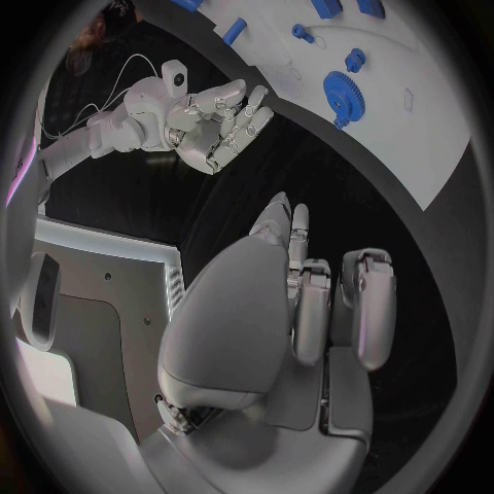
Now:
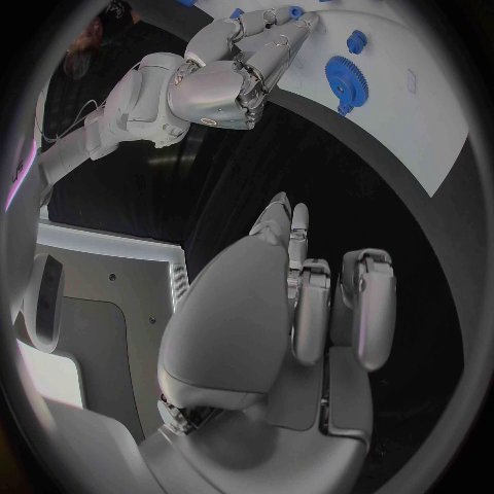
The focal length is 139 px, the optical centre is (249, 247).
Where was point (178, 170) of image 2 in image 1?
[176, 171]
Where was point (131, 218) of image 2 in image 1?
[127, 218]
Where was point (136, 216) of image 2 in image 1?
[132, 216]
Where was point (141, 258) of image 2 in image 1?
[137, 258]
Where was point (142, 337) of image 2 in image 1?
[137, 337]
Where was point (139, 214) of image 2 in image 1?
[136, 214]
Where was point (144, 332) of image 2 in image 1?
[139, 333]
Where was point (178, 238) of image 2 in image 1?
[174, 239]
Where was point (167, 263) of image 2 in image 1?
[162, 264]
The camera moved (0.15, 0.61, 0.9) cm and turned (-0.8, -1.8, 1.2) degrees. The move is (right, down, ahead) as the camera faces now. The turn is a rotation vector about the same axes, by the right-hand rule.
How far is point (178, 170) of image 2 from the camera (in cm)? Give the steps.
Match in image 1: (176, 171)
Lens distortion: too large to triangulate
Depth ~ 98.2 cm
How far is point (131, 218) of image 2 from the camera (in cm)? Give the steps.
Match in image 1: (127, 218)
Lens distortion: too large to triangulate
Depth ~ 106.1 cm
